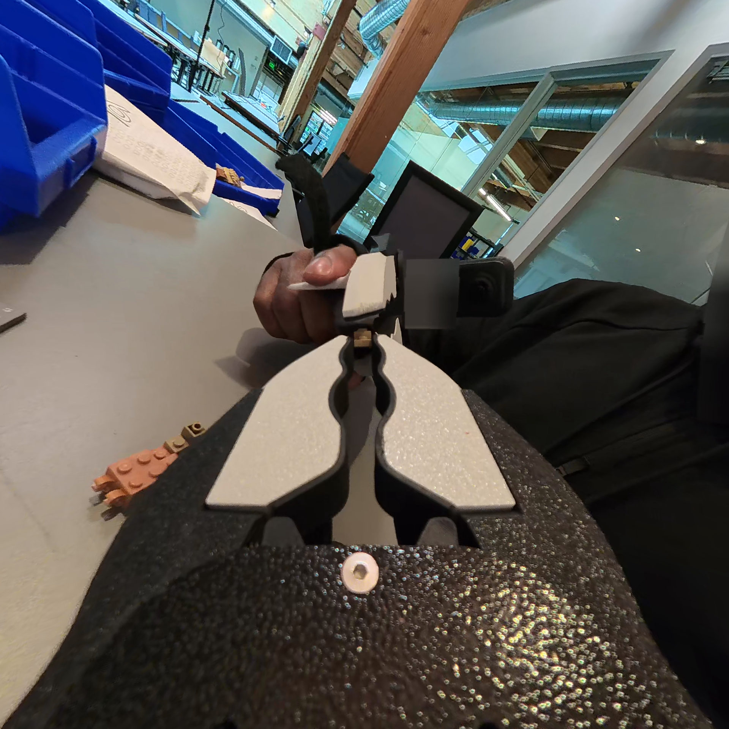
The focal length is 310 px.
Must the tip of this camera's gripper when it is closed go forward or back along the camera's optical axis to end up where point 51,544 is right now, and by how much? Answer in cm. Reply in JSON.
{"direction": "back", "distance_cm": 3.2}

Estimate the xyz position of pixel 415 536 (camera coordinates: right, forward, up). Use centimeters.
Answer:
(3.4, 20.5, -11.6)

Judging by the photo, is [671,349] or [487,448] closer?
[487,448]

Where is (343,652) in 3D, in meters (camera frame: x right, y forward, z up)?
(-0.003, 0.041, -0.039)

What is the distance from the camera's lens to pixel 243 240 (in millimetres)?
434

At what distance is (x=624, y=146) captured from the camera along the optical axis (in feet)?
5.800

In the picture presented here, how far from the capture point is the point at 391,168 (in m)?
4.313

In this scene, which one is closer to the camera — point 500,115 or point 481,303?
point 481,303

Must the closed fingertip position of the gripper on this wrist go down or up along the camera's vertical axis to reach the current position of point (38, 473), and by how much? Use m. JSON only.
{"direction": "down", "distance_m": 0.055}

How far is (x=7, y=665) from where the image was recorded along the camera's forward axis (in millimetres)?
88

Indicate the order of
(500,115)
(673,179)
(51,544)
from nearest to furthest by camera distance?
(51,544), (673,179), (500,115)

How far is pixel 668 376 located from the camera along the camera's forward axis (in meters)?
0.250

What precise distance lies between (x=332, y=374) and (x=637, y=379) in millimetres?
288

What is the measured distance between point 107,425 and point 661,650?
33.3cm

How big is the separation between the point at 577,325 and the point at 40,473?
414mm

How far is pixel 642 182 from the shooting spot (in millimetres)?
1808

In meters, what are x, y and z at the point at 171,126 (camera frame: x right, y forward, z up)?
(-0.387, 0.614, 0.477)

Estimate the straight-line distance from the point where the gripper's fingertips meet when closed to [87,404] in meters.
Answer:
0.141

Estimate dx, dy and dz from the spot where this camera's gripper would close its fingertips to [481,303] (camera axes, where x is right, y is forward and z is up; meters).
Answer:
(0.092, 0.097, 0.037)

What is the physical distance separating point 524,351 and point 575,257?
215.9cm

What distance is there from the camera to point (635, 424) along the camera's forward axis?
9.62 inches

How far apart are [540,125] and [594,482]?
407.2cm

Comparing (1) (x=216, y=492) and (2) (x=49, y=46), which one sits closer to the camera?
(1) (x=216, y=492)

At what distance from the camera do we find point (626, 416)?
0.819 feet

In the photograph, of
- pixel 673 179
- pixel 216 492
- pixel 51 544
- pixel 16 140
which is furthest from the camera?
pixel 673 179

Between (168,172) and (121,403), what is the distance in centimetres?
33.6

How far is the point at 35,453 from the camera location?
0.417 feet
